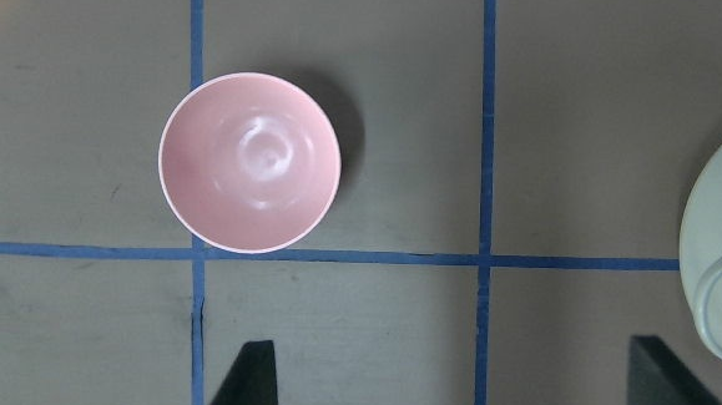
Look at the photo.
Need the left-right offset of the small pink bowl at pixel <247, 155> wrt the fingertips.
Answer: left: 14.1 centimeters
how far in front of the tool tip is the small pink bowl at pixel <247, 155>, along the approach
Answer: roughly 31.4 centimeters
